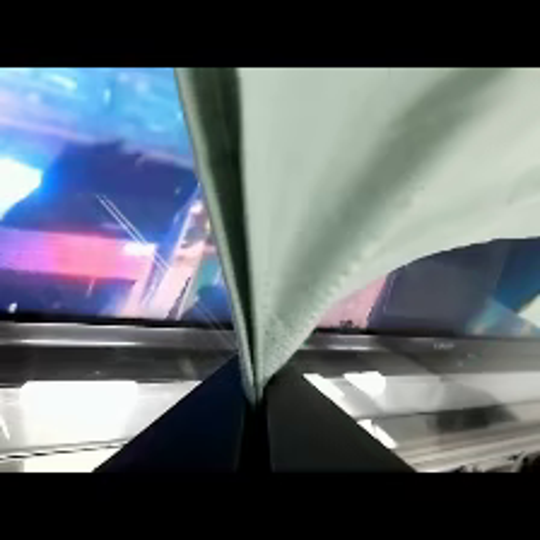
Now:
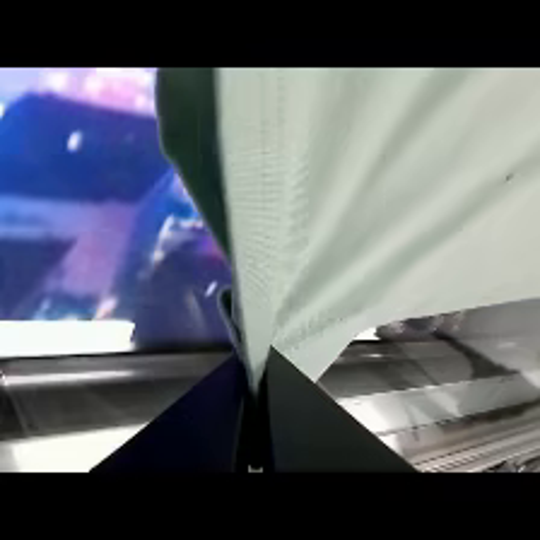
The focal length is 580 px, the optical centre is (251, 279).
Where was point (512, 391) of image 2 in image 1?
[459, 392]
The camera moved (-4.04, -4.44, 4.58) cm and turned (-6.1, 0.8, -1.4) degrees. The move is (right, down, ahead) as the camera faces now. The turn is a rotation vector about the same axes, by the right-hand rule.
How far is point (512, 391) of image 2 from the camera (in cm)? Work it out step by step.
Same point in image 1: (459, 392)
Lens distortion: small
Corrected for the turn = (459, 392) rotated by (6.1, -0.8, 1.4) degrees = (445, 333)
Shift in x = 445 − 512 = -67 px
Pixels from centre = 445 − 251 = 194 px
Depth = (focal length × move right − pixels from centre × move ahead) / shift = (580 × (-4.04) − 194 × 4.58) / (-67) = (-2343.2 − 888.52) / (-67) = -3231.72 / (-67) = 48.2 cm
